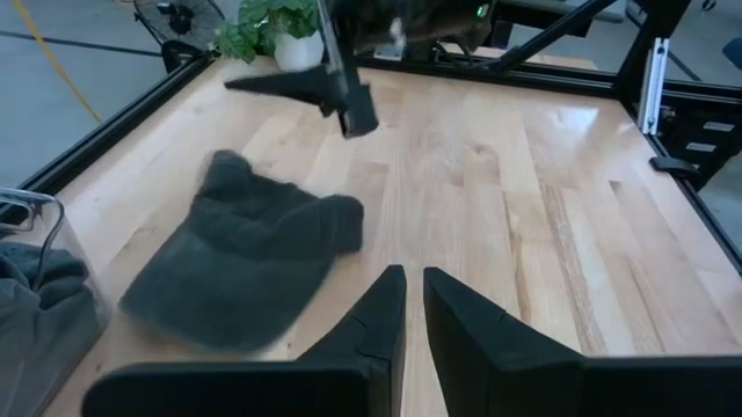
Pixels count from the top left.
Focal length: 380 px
1. What is the Euclidean distance from the gripper fingertips to the grey fabric at column 220, row 293 (cm)? No need to be exact. Format: JSON
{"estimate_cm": 24}
2. can u tell if the grey cloth at column 50, row 326 is left or right of gripper
Format: JSON
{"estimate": "left"}
3. How far should the end effector advance along its axis to be level with the grey cloth at column 50, row 326 (cm)? No need to be exact. Format: JSON
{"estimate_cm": 11}
4. What vertical jog, in the gripper's own frame, puts the fingertips in line with the grey cloth at column 50, row 326 (cm)? No need to be exact. Format: JSON Count down as positive.
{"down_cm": 10}
